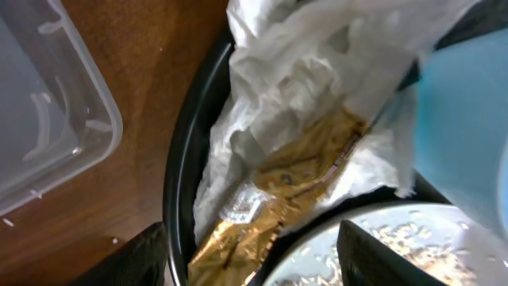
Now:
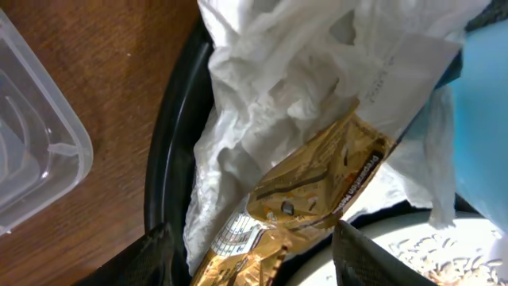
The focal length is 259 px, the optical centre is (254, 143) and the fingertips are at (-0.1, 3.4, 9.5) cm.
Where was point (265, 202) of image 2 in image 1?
[267, 174]
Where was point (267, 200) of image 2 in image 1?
[269, 173]
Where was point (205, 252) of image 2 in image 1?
[212, 221]
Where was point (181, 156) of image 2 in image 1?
[198, 138]
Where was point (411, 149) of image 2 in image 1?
[386, 138]
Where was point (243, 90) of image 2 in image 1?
[255, 84]
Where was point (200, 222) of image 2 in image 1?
[210, 195]
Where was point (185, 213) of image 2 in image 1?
[196, 187]
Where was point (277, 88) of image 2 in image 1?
[283, 84]
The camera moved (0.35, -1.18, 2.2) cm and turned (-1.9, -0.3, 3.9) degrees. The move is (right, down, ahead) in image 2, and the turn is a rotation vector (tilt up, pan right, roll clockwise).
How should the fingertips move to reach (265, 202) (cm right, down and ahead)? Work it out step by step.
Match in image 1: (267, 174)
Lens distortion: small
With the camera's turn undone = (267, 174) rotated by (1.9, 0.3, -3.9) degrees = (270, 164)
Shift in y = 164 − 202 = -38 px
Pixels from centre = 164 − 143 = 21 px
Depth = (focal length × move down − pixels from centre × move ahead) / shift = (259 × (-1.18) − 21 × 2.2) / (-38) = (-305.62 − 46.2) / (-38) = -351.82 / (-38) = 9.3 cm
Right of the camera = (x − centre x) × depth / focal length = (265 − 254) × 9.3 / 259 = 0.4 cm
Down from the camera = (y − centre y) × depth / focal length = (202 − 143) × 9.3 / 259 = 2.1 cm
Offset = (right, down, depth) − fingertips = (0.4, 2.1, 9.3) − (-0.1, 3.4, 9.5) = (0.5, -1.3, -0.2) cm
Would closing now pinch that exact spot? maybe
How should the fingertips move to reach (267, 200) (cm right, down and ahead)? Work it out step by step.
Match in image 1: (269, 173)
Lens distortion: small
With the camera's turn undone = (269, 173) rotated by (1.9, 0.3, -3.9) degrees = (272, 163)
Shift in y = 163 − 200 = -37 px
Pixels from centre = 163 − 143 = 20 px
Depth = (focal length × move down − pixels from centre × move ahead) / shift = (259 × (-1.18) − 20 × 2.2) / (-37) = (-305.62 − 44) / (-37) = -349.62 / (-37) = 9.4 cm
Right of the camera = (x − centre x) × depth / focal length = (267 − 254) × 9.4 / 259 = 0.5 cm
Down from the camera = (y − centre y) × depth / focal length = (200 − 143) × 9.4 / 259 = 2.1 cm
Offset = (right, down, depth) − fingertips = (0.5, 2.1, 9.4) − (-0.1, 3.4, 9.5) = (0.6, -1.3, -0.1) cm
Would closing now pinch that exact spot? maybe
